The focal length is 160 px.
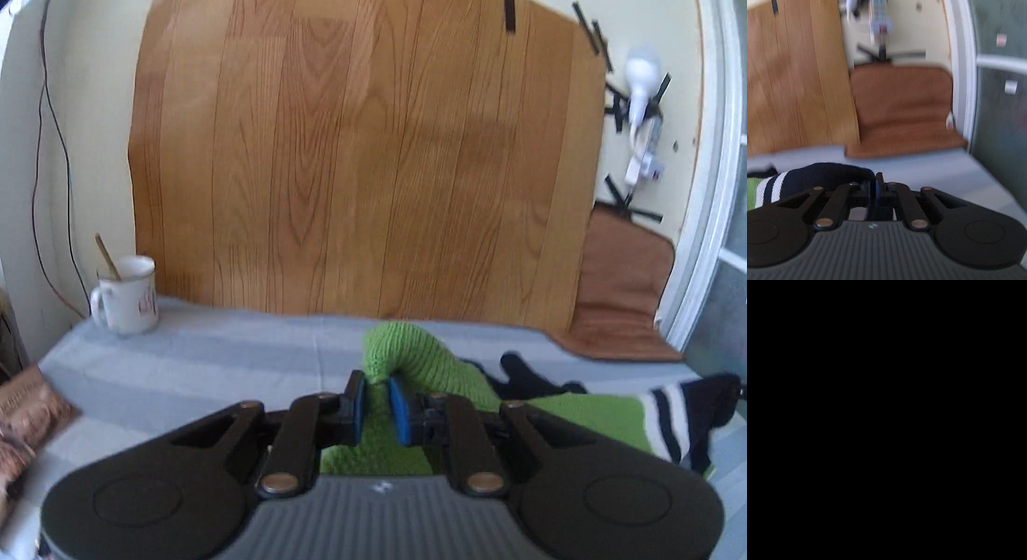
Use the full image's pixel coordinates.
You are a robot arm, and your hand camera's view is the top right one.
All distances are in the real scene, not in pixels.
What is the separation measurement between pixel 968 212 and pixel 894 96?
49.6 cm

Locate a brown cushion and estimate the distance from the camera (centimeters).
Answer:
(901, 110), 53.8 centimeters

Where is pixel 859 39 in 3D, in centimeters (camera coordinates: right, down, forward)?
(-8.2, -32.6, 44.1)

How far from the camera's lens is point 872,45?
45.4 centimetres

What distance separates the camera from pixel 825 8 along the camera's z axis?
36.6 cm

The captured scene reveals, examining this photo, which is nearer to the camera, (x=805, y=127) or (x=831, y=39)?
(x=831, y=39)

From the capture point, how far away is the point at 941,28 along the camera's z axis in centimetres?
45.6

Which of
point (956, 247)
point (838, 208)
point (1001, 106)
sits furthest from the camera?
point (1001, 106)

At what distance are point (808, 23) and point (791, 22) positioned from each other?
0.229 ft

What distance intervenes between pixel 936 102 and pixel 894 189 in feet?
1.72

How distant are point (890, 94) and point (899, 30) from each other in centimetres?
23.3

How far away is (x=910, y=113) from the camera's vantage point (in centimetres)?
54.8

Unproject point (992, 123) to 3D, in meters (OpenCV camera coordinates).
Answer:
(0.293, -0.043, 0.371)

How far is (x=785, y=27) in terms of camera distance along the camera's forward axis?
0.36 meters

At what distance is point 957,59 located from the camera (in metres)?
0.45

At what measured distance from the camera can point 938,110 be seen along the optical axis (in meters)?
0.56

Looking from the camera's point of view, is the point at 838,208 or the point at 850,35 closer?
the point at 838,208

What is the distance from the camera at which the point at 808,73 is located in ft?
1.49
